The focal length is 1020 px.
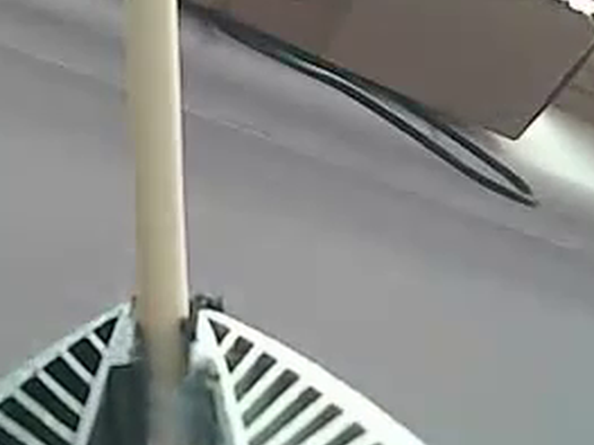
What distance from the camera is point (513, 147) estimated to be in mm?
374

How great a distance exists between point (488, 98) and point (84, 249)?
6.33 inches

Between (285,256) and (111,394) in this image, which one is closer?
(111,394)

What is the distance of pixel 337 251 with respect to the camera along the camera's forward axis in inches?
16.41

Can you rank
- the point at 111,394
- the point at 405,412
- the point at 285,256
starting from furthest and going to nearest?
the point at 405,412 → the point at 285,256 → the point at 111,394

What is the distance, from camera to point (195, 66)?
334mm

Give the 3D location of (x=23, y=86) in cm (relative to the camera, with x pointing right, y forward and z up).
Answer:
(-9.5, 34.7, 4.7)

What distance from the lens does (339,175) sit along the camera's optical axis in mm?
395

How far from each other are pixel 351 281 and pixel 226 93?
0.117 metres

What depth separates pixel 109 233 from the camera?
15.28 inches

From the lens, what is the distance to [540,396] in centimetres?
48.8

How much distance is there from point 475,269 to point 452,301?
18 mm

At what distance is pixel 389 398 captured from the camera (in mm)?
468

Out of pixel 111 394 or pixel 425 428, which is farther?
pixel 425 428

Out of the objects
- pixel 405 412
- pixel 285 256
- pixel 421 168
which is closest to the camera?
pixel 421 168

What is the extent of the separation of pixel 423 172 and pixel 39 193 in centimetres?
14.1

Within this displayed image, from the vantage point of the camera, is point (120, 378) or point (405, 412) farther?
point (405, 412)

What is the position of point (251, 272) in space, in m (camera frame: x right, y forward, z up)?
(-0.018, 0.413, -0.020)

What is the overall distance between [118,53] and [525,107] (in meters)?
0.138

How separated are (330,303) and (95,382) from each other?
327mm

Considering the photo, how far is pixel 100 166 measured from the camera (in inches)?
14.61

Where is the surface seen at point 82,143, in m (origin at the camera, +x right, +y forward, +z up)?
(-0.078, 0.364, 0.029)

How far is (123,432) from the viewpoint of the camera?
107 millimetres
